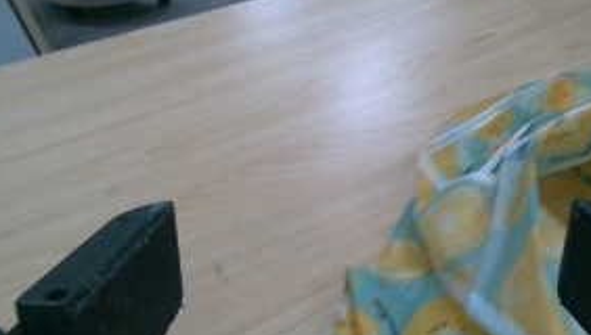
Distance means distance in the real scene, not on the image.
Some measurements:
How far does the spot at pixel (9, 114) sit from the spot at pixel (202, 283)? Reply in plain English.
About 0.238 m.
What's the distance to the spot at pixel (258, 202) from the camera position? Reply in plain English.
Around 0.290 m.
How far does the camera sit from the spot at pixel (9, 114)? Reply in plain English.
It's roughly 0.372 m from the lens.
How far would I have to move to get from the spot at pixel (401, 187) to the spot at pixel (231, 260) in a straight line? Reply in plain English.
Close to 0.117 m.
is the spot at pixel (401, 187) nearer to camera compared to the spot at pixel (510, 246)
Return a boolean.
false
Out of the spot at pixel (403, 327) and the spot at pixel (202, 283), which is closer in? Reply in plain English.
Should be the spot at pixel (403, 327).
Tell me how far it is between the spot at pixel (510, 246) and the spot at pixel (403, 327). Reply in plain English.
My estimate is 0.058 m.
What distance is the spot at pixel (231, 260) from the camera at? Reply in plain English.
The spot at pixel (231, 260) sits about 0.259 m away.
